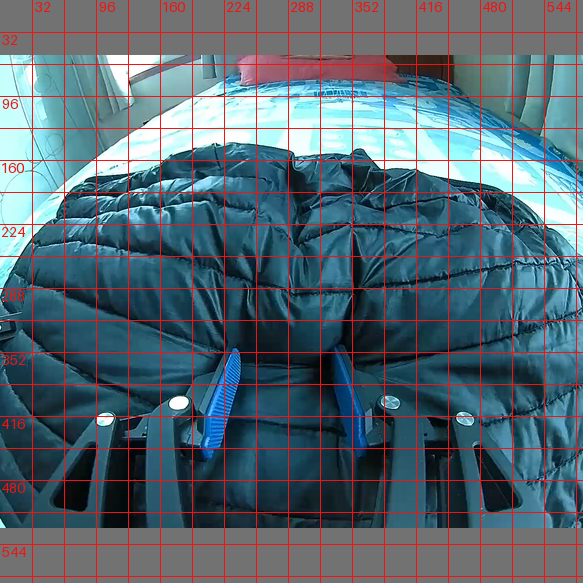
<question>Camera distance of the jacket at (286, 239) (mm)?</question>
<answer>125</answer>
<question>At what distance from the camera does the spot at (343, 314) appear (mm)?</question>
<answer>116</answer>
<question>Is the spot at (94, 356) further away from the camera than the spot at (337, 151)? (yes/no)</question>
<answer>no</answer>
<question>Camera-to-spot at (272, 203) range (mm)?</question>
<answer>136</answer>
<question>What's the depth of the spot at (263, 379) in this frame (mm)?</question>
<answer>119</answer>
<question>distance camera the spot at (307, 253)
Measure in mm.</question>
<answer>124</answer>
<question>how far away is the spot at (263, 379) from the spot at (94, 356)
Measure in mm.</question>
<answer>93</answer>
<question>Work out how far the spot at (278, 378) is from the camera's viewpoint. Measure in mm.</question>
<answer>119</answer>
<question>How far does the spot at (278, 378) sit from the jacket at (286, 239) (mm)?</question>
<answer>68</answer>
